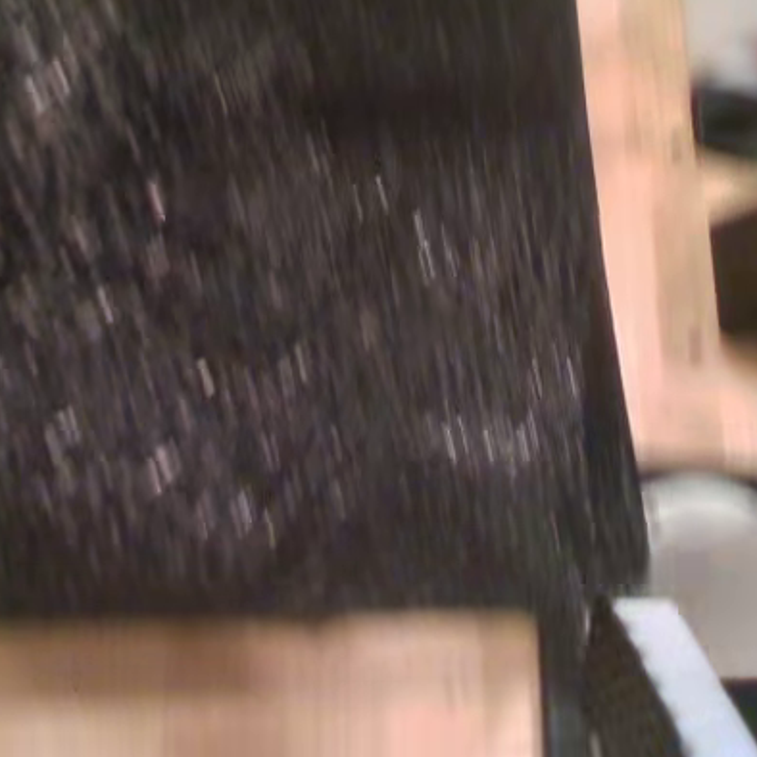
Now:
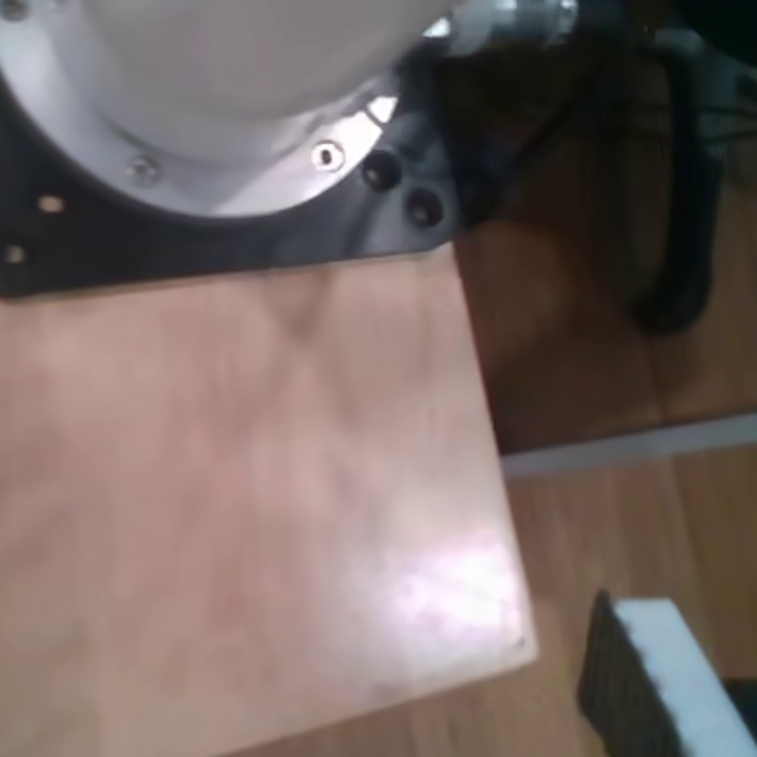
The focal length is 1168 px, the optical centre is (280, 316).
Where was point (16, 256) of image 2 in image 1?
out of view
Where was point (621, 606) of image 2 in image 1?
on the gripper
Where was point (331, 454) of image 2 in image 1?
out of view
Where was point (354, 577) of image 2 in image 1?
out of view
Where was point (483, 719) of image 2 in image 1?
out of view
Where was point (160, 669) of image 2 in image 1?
out of view
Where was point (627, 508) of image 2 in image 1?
out of view
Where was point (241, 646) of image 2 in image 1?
out of view
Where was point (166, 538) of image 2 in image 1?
out of view
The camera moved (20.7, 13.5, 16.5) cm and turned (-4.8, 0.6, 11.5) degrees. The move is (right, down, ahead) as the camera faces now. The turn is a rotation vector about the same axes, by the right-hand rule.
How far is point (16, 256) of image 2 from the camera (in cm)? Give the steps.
In image 1: out of view, so can't triangulate
Estimated depth ≈ 30.4 cm
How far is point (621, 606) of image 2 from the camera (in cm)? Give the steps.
In image 1: it moves with the camera, so can't triangulate
Estimated depth ≈ 12.0 cm
